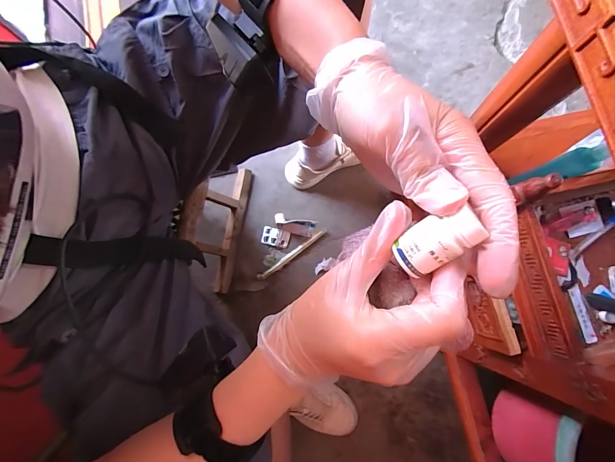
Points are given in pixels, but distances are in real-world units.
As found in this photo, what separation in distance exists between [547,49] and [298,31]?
0.931ft

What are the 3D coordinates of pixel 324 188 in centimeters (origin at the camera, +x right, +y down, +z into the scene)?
(4.6, -11.6, 89.9)

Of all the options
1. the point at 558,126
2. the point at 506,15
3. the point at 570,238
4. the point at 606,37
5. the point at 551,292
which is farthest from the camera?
the point at 506,15

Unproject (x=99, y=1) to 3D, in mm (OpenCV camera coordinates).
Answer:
(-677, -745, 1063)

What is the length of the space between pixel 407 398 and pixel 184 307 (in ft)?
2.049

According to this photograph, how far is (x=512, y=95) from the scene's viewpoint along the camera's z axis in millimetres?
402

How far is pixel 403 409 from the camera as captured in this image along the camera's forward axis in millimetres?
817

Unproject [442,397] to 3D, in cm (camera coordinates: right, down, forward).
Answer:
(33.6, 41.3, 81.4)

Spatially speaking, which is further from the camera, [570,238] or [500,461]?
[500,461]

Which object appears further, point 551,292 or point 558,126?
point 558,126

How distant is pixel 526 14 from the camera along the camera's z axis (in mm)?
1021

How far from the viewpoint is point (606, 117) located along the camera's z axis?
235 millimetres

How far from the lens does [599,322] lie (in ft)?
1.470

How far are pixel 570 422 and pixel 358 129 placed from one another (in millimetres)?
554

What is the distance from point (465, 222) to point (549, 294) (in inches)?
13.45

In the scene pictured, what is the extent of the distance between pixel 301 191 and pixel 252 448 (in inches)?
27.48

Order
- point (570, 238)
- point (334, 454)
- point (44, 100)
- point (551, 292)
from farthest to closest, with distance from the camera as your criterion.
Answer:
point (334, 454)
point (570, 238)
point (551, 292)
point (44, 100)

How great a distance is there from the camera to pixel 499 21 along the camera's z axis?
100.5 centimetres

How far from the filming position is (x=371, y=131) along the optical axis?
7.34 inches

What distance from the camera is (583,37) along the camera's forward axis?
0.236 meters

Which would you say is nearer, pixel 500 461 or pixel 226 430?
pixel 226 430

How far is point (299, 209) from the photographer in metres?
0.874

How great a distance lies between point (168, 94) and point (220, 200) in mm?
396
